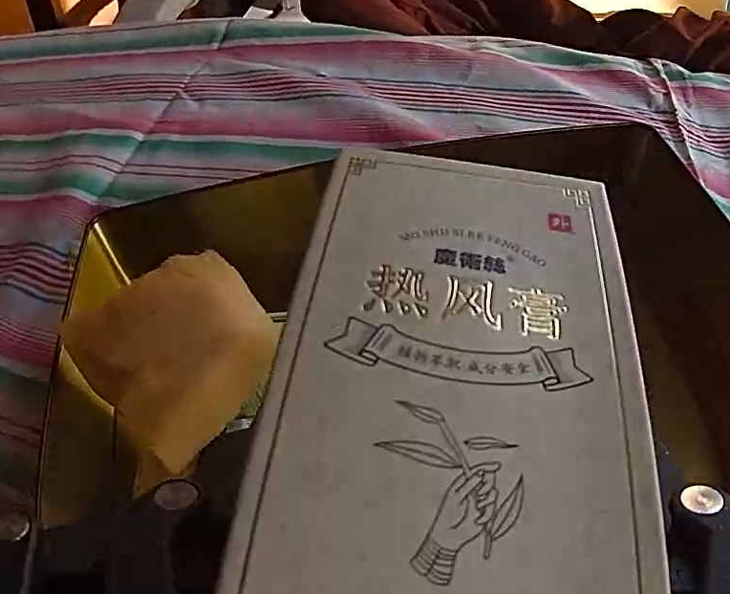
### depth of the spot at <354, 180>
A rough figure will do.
12cm

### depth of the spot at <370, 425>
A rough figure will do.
8cm

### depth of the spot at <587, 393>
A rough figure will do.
9cm

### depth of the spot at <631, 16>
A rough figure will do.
42cm

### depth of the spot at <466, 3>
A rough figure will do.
49cm

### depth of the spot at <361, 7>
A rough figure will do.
46cm

